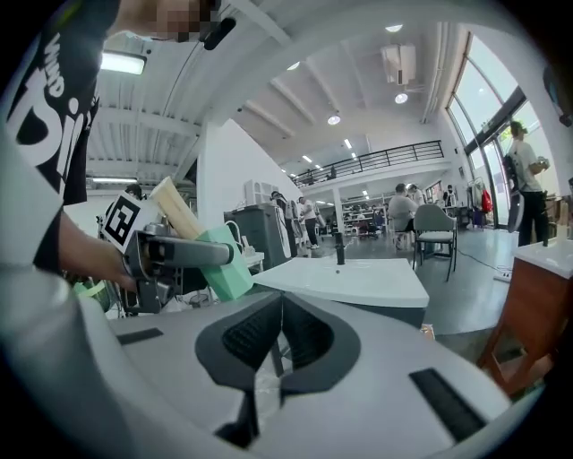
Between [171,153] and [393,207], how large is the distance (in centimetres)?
468.7

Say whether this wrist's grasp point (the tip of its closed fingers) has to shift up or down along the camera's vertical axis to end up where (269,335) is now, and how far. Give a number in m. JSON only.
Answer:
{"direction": "down", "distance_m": 0.029}

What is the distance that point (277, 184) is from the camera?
12.830 feet

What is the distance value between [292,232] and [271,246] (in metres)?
0.974

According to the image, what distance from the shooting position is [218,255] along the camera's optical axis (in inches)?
5.74

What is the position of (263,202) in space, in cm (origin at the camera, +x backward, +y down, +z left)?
(-313.7, -53.9, 53.1)

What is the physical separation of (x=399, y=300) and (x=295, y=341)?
1.282 feet

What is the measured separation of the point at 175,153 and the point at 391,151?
691.6 cm

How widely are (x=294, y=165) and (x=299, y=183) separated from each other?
1.015 metres

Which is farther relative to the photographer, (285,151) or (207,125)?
(285,151)

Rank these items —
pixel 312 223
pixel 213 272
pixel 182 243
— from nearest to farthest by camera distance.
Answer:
1. pixel 182 243
2. pixel 213 272
3. pixel 312 223

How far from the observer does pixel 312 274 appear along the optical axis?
24.39 inches

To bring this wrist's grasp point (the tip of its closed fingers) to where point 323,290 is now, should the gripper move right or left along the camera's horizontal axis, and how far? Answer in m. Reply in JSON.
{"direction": "right", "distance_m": 0.141}

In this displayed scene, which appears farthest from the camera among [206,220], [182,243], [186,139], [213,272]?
[186,139]

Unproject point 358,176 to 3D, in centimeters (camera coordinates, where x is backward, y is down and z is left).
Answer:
(-495.6, -198.6, -294.3)

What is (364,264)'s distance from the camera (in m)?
0.635

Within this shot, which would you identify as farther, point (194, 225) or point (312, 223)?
point (312, 223)

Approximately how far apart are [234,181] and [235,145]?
0.950 meters

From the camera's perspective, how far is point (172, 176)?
2.943 metres

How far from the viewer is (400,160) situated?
12.884ft

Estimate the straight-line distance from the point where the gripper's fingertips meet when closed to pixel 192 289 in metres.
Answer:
0.169

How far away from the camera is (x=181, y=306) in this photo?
1319 millimetres

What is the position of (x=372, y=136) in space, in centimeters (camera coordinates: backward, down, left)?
(-433.8, -354.7, -344.8)

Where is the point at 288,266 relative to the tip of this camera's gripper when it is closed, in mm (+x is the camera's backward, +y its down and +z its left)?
(-690, 199, -22)

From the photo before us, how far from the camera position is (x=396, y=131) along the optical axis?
369.6 cm

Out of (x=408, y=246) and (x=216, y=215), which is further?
(x=408, y=246)

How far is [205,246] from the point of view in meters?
0.139
